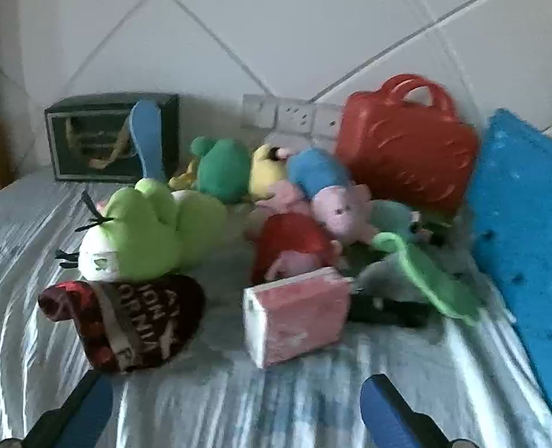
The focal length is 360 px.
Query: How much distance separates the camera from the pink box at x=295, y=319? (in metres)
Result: 0.368
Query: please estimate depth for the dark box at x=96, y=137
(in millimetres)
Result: 626
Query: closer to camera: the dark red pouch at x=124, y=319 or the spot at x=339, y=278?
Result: dark red pouch at x=124, y=319
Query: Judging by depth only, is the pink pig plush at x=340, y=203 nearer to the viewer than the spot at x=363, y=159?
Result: Yep.
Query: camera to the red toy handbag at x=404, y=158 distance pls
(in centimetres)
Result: 64.5
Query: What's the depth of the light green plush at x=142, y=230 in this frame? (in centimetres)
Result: 36.5
